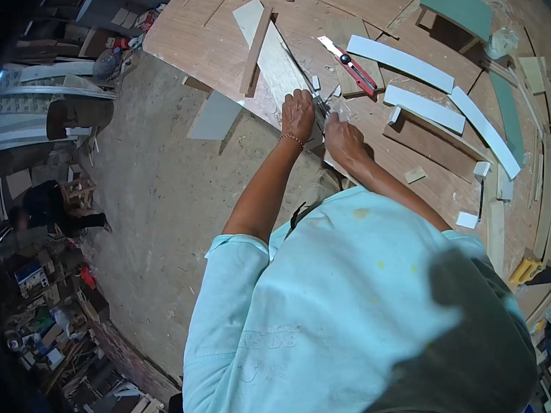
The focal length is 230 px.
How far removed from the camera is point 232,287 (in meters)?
0.227

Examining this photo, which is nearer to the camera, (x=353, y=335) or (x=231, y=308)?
(x=353, y=335)

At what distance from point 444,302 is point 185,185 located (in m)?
1.653

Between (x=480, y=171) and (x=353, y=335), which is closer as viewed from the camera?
(x=353, y=335)

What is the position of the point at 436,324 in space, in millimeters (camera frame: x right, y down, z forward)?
(135, 106, 141)

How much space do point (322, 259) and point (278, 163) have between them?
179mm

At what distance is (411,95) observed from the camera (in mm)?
398

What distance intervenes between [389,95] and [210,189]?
1286mm

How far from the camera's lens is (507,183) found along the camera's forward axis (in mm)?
329

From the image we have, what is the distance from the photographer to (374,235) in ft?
0.839

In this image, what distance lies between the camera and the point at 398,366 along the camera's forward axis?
0.125 m

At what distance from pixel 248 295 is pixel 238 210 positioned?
12.8 centimetres

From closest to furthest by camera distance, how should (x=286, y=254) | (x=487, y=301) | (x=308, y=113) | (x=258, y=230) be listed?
(x=487, y=301) < (x=286, y=254) < (x=258, y=230) < (x=308, y=113)

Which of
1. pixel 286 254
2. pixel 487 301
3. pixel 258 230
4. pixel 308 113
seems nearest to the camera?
pixel 487 301

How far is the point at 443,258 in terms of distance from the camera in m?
0.189

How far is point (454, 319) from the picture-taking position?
0.136 meters

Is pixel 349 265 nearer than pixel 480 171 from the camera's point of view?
Yes

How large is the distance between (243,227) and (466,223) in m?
0.520

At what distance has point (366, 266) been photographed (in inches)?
8.87

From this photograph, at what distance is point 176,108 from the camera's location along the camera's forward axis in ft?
4.918

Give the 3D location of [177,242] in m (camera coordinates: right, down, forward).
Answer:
(-0.782, 0.273, 1.662)

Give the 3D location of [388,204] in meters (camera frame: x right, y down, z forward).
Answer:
(0.160, -0.003, 0.296)

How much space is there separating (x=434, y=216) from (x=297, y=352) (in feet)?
1.002
